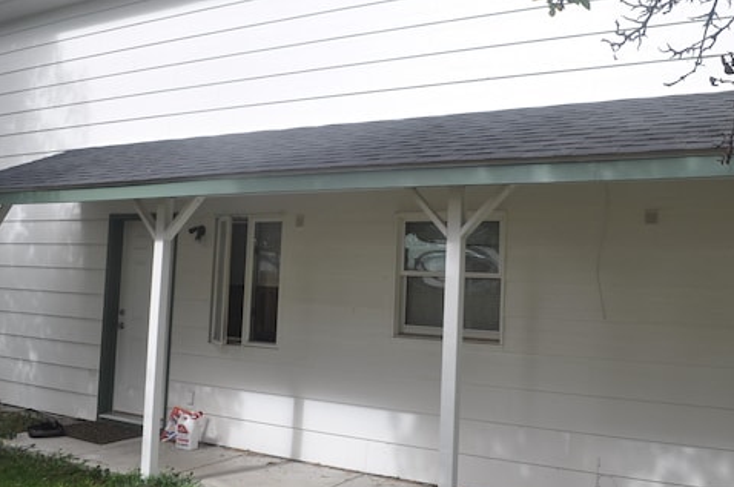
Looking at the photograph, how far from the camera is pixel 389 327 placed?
654 cm

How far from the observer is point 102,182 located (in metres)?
6.12

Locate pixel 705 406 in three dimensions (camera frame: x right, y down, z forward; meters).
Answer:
(2.36, 1.13, 5.21)

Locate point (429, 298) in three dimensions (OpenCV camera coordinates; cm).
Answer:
(54, 48, 651)

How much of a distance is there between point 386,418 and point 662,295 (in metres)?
2.50

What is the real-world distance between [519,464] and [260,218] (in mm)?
3383

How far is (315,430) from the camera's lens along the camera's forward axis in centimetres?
681

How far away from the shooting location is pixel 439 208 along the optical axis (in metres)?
6.37

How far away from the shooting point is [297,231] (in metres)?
7.14

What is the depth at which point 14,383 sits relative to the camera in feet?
30.1

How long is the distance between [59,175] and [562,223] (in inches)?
181

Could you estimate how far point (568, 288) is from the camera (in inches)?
227

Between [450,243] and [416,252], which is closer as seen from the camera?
[450,243]

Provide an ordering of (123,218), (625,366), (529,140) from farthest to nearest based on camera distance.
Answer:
(123,218) → (625,366) → (529,140)

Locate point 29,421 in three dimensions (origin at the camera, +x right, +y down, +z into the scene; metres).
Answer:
(-3.66, 1.93, 8.13)

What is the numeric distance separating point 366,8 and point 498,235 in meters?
2.58

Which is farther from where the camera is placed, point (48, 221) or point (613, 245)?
point (48, 221)

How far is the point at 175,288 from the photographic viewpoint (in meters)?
7.95

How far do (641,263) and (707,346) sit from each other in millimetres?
728

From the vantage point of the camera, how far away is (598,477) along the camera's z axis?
217 inches

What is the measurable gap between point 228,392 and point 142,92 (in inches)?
140

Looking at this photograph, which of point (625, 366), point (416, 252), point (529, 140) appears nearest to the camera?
point (529, 140)

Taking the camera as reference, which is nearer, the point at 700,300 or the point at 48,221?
the point at 700,300
